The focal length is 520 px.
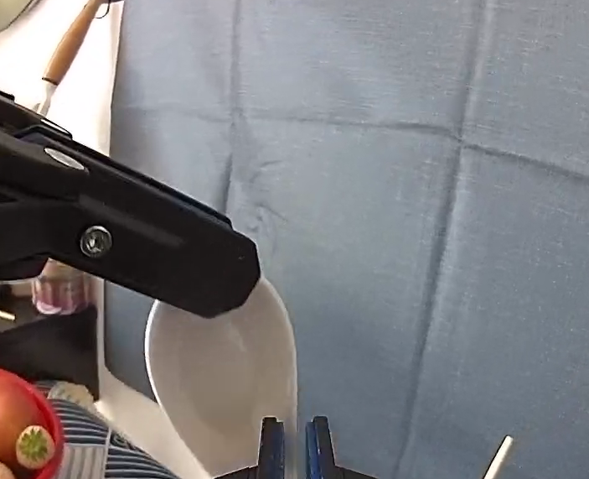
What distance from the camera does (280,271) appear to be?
40.9cm

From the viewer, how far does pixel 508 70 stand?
11.37 inches

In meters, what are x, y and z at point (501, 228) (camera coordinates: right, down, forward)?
(0.128, -0.009, 0.301)

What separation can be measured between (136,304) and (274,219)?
0.694 ft

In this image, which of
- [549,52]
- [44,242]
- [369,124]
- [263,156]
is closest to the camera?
[44,242]

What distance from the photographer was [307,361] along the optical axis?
0.402 meters

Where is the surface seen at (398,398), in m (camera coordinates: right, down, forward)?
(0.076, 0.113, 0.356)

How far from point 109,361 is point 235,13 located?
41.4 centimetres

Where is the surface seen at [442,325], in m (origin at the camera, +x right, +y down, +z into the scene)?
(0.099, 0.056, 0.330)

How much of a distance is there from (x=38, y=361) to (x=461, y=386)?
45.4cm

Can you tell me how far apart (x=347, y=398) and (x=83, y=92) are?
0.449m

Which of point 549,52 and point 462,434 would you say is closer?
point 549,52

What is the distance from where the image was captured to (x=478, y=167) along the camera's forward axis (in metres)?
0.306

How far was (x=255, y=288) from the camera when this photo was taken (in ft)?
0.375

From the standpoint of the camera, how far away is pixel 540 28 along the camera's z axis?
0.274 meters

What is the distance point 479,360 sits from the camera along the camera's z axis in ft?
1.038

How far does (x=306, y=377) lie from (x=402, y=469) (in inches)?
4.20

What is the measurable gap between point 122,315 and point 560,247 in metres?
0.449

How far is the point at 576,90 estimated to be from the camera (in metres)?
0.266

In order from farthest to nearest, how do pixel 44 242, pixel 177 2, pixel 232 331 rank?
pixel 177 2, pixel 232 331, pixel 44 242

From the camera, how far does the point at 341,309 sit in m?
0.377

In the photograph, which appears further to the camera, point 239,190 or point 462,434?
point 239,190

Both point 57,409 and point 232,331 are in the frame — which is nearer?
point 232,331
